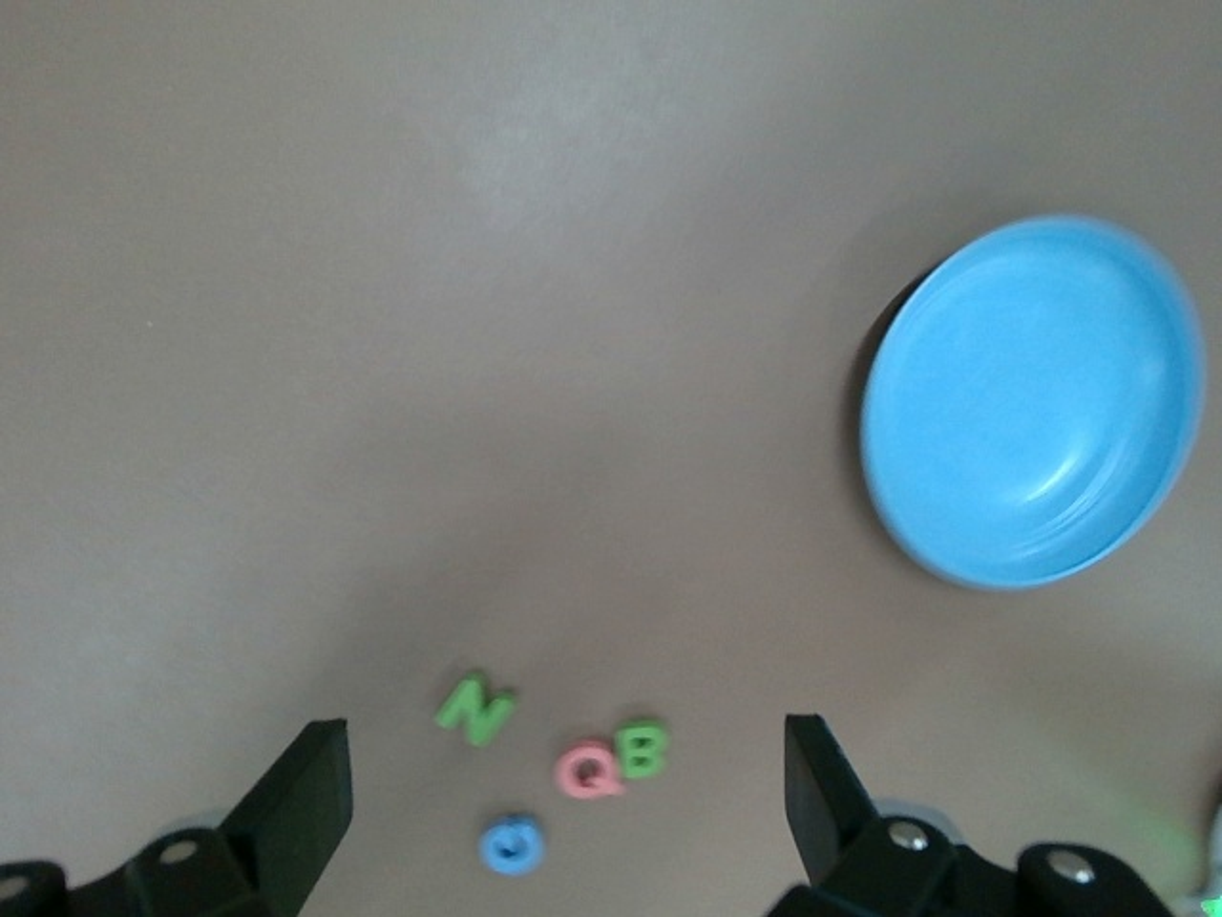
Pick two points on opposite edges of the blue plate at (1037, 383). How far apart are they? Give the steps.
Physical size ≈ 20.3 cm
Edge pixels: (945, 577), (1119, 230)
Size in the image = sqrt((1119 - 945)^2 + (577 - 230)^2) = 388 px
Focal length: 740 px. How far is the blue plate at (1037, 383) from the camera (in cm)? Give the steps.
Depth = focal length * physical size / size in the image = 740 * 20.3 / 388 = 38.7 cm
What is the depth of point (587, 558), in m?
0.394
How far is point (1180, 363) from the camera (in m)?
0.406
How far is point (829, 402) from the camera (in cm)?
40.0
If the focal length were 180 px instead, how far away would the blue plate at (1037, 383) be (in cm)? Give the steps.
Depth = focal length * physical size / size in the image = 180 * 20.3 / 388 = 9.4 cm
